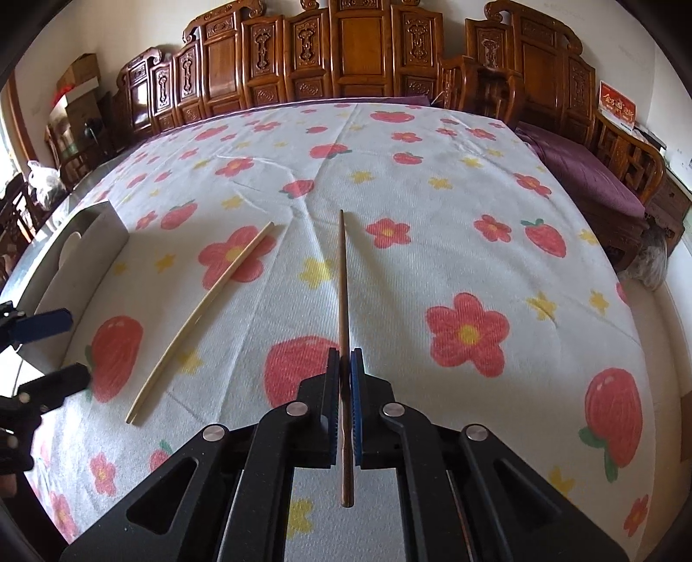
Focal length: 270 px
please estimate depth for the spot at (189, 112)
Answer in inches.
41.3
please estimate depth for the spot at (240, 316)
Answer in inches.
6.5
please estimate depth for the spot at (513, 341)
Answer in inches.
5.5
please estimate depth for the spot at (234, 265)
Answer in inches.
7.4
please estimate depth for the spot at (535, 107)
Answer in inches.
28.7
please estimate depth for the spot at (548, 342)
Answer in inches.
5.3
